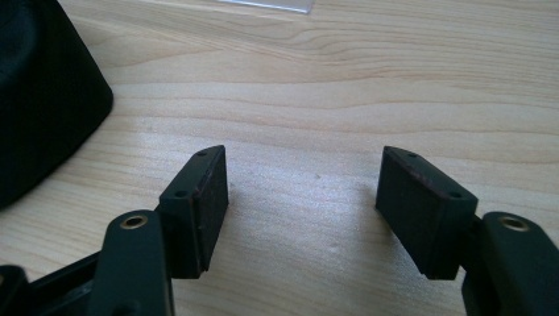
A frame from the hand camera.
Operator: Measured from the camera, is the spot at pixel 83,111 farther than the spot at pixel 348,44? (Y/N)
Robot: N
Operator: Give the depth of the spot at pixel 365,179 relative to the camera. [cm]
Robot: 11.0 cm
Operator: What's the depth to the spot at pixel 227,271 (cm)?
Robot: 9.4 cm
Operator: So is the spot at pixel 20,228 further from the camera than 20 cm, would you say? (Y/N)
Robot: N
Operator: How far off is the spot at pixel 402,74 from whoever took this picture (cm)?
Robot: 13.7 cm
